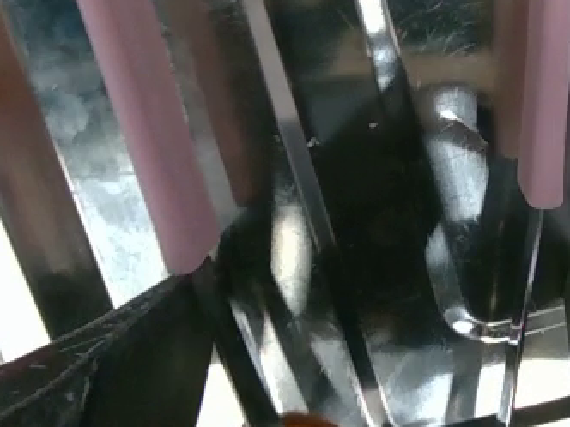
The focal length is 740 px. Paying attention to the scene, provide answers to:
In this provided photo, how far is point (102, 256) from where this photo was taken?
0.16 m

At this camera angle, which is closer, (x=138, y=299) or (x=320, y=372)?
(x=138, y=299)

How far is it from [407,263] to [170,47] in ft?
0.21

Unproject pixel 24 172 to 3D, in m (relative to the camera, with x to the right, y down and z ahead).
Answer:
(-0.049, -0.008, 0.152)

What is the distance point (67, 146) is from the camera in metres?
0.15

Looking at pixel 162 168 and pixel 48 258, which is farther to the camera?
pixel 48 258

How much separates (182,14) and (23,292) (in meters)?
0.06

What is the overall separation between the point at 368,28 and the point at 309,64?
0.52 inches

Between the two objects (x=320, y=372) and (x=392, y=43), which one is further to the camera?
(x=320, y=372)

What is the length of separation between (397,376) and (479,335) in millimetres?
20

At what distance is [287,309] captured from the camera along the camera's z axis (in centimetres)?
15.8

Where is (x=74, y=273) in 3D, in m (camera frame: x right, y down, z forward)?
(-0.041, 0.012, 0.158)

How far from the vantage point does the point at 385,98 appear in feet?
0.47

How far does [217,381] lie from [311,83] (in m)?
0.07

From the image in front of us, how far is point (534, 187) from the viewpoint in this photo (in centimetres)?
12.7

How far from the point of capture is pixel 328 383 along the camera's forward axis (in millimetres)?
161

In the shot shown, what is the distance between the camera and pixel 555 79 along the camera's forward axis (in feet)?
0.40

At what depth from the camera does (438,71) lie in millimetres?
140

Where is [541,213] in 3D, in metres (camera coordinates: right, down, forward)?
(0.052, 0.000, 0.145)

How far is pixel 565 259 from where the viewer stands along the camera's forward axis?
147 millimetres

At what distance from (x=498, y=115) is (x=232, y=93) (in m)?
0.05
